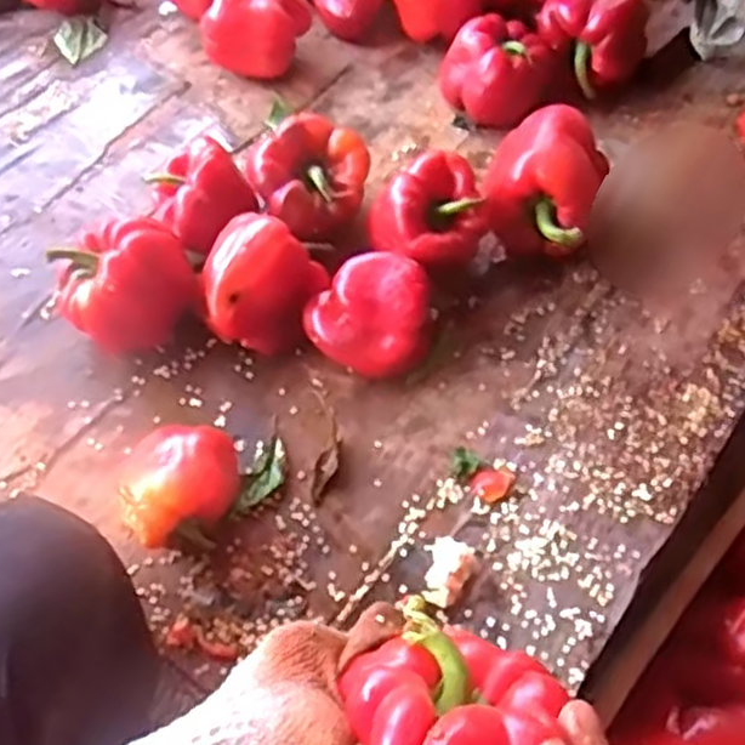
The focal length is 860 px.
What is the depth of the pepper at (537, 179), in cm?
70.4
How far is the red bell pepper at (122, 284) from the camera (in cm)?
64.9
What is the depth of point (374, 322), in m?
0.61
